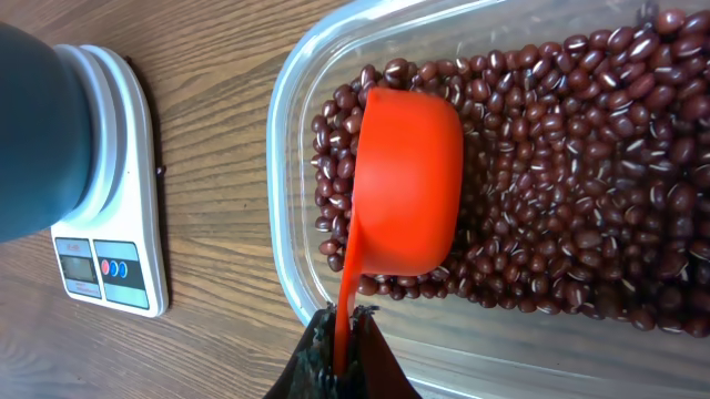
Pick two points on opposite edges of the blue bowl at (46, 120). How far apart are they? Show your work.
Actual size ≈ 12.6 cm
Edge pixels: (46, 44), (46, 227)
Size in the image = 227 - 44 = 183 px
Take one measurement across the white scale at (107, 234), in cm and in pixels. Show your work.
Actual size ≈ 21.6 cm
Edge pixels: (88, 45), (113, 308)
Size in the image = sqrt((113 - 88)^2 + (308 - 45)^2) = 264 px
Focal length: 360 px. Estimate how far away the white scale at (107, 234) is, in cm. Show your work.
Distance from the camera = focal length * actual size / size in the image = 360 * 21.6 / 264 = 29.5 cm
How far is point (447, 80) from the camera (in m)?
0.13
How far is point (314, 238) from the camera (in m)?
0.14
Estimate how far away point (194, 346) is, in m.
0.28
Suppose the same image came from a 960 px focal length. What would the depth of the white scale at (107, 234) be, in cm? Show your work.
Distance from the camera = focal length * actual size / size in the image = 960 * 21.6 / 264 = 78.5 cm
